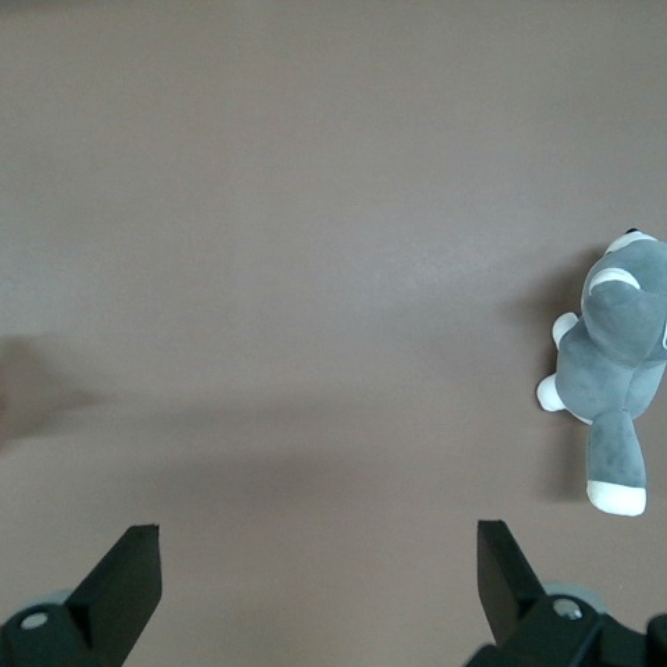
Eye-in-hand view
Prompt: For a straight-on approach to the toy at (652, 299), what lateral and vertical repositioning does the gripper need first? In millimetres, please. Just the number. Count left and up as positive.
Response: (-270, 56)

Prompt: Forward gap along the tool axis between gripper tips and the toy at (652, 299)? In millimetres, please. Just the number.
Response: 303

